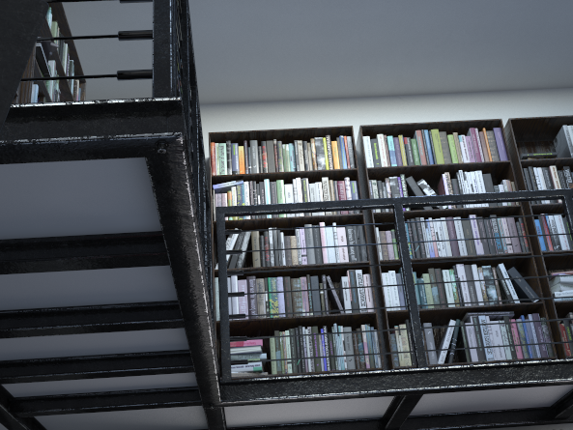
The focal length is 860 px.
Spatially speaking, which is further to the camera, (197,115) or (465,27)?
(465,27)

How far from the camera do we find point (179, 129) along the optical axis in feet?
5.61

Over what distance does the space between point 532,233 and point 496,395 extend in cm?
103

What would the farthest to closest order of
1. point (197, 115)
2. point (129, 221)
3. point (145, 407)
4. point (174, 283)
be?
1. point (145, 407)
2. point (197, 115)
3. point (174, 283)
4. point (129, 221)

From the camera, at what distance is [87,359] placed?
3212 millimetres

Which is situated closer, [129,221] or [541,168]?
[129,221]

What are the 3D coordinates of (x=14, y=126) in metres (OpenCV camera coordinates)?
(-0.54, -0.18, 1.70)

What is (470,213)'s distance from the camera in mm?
4898

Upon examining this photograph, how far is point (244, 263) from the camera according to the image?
482 cm

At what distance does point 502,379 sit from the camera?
3.80 m

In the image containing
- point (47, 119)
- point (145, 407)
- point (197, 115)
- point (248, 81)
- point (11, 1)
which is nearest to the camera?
point (11, 1)

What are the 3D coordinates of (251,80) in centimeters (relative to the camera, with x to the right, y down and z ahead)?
(-21, -83, 522)

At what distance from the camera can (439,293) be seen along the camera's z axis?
15.3 feet

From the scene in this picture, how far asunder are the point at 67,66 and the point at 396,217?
68.2 inches

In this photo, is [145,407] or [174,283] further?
[145,407]

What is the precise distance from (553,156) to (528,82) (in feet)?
2.16

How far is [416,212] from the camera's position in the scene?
4836mm

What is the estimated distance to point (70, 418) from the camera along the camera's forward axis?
4087 millimetres

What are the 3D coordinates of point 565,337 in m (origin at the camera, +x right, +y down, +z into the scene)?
(1.46, 0.64, 4.57)

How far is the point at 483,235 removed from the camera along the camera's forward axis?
4816 millimetres

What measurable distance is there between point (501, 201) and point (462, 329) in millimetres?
789

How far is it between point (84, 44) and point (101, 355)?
2198 mm

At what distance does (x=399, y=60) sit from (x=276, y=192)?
1.12 meters
